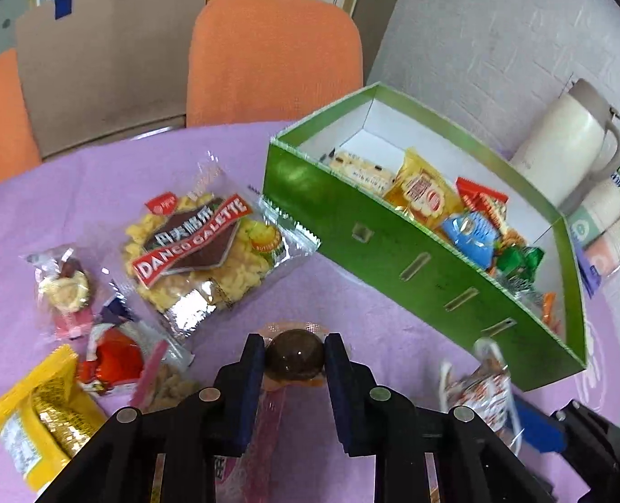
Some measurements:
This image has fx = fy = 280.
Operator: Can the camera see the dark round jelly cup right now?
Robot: Yes
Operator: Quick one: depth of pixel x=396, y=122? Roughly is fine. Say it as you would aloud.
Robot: Thirty centimetres
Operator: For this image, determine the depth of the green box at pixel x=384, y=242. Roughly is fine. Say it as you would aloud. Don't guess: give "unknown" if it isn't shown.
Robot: Sixteen centimetres
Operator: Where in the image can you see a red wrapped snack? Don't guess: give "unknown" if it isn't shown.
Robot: x=115, y=358
